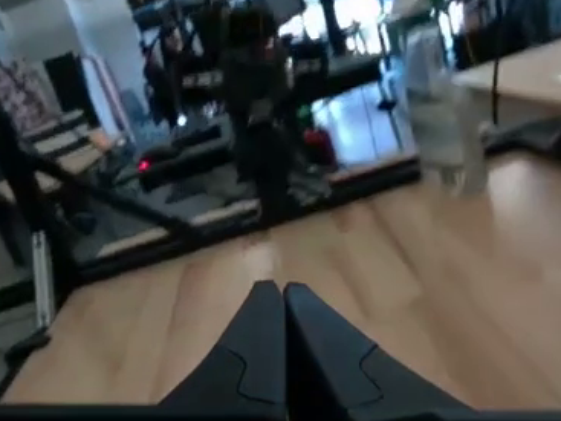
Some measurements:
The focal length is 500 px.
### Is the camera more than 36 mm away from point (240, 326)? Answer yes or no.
Yes.

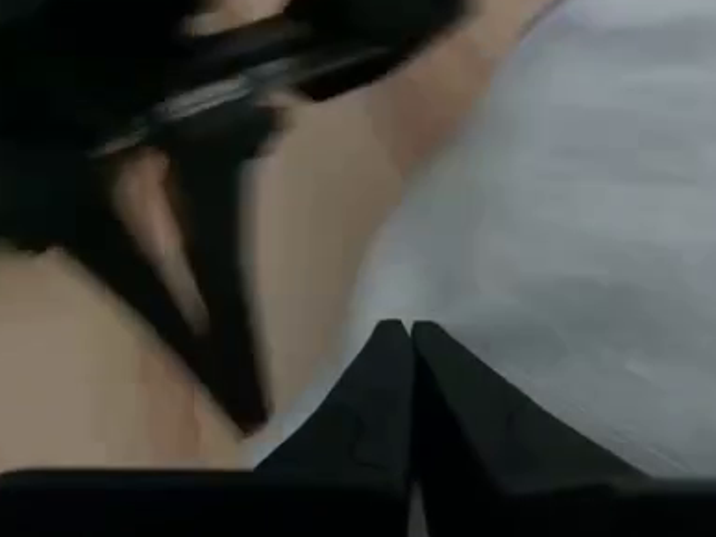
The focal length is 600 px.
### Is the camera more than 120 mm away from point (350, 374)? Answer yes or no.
No.

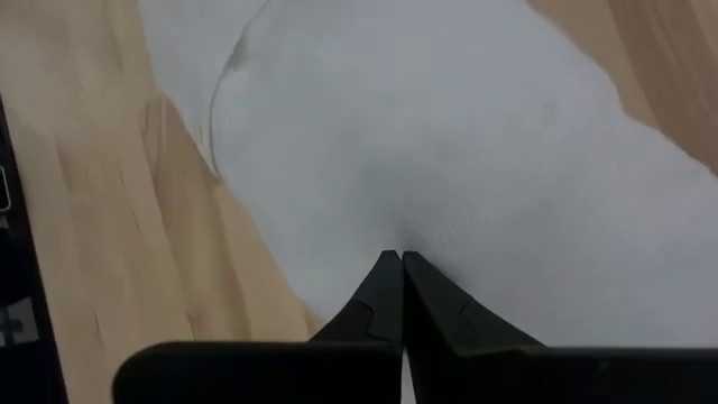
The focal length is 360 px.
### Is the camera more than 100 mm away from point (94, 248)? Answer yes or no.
Yes.

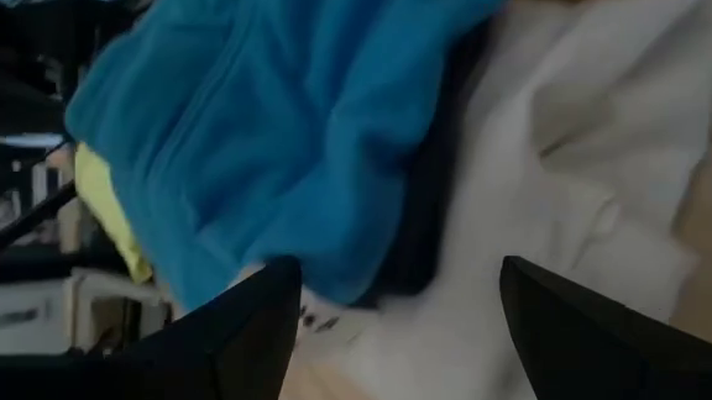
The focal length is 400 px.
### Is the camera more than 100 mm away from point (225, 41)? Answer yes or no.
Yes.

